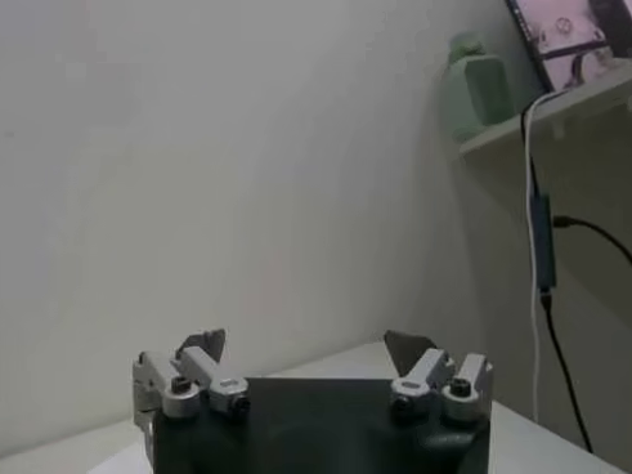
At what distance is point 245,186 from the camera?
0.689 meters

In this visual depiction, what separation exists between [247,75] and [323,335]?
0.454 meters

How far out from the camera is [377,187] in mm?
753

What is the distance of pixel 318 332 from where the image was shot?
2.323ft

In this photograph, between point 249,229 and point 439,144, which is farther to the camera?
point 439,144

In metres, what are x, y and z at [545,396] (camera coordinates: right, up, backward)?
(0.420, -0.293, -0.800)

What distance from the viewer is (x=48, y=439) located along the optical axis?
0.587m

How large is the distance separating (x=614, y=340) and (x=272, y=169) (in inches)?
28.33

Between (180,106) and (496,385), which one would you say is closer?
(180,106)

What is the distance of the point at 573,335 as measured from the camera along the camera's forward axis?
0.814 metres

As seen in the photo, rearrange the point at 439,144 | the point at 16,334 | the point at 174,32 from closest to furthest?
the point at 16,334 < the point at 174,32 < the point at 439,144

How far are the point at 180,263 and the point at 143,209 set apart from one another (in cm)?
10.2

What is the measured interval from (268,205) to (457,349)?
0.428m

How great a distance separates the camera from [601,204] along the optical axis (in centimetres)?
84.5

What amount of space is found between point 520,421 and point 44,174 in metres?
0.679

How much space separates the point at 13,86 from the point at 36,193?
166 millimetres

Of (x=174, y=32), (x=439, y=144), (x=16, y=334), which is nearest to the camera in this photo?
(x=16, y=334)

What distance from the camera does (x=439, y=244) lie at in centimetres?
78.0

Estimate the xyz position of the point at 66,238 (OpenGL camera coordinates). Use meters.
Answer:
(-0.378, -0.003, -0.610)

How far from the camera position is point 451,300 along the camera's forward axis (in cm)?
78.0

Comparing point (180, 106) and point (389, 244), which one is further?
point (389, 244)

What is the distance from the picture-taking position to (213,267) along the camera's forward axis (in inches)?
26.24

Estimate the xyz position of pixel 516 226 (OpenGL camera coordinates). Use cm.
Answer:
(37.9, 2.1, -82.6)
